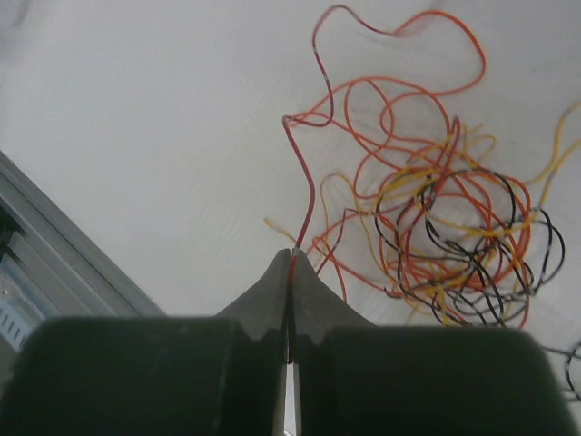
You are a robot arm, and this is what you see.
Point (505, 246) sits 21.7cm from the camera.
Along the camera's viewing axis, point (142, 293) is 31.4cm out.
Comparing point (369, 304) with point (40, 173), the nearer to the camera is point (369, 304).
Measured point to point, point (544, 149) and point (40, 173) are 42.7cm apart.
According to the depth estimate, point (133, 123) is 31.0cm from the camera.
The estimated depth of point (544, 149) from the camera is 21.0cm.
